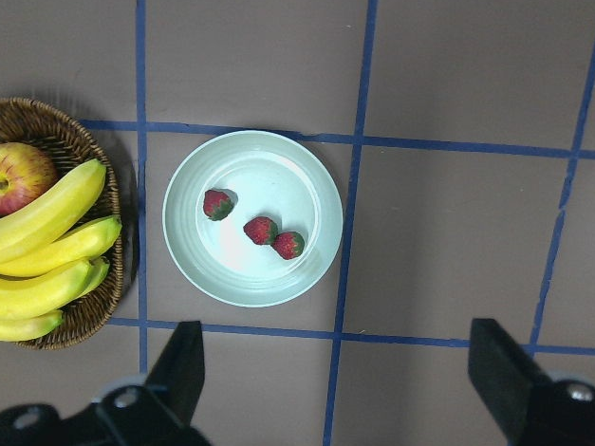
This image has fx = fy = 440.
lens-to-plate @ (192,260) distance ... 50.5 cm
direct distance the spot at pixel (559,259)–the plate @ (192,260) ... 42.3 cm
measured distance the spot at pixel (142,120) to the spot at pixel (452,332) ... 43.5 cm
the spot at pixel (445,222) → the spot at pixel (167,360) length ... 43.6 cm
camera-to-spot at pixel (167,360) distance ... 11.8 cm
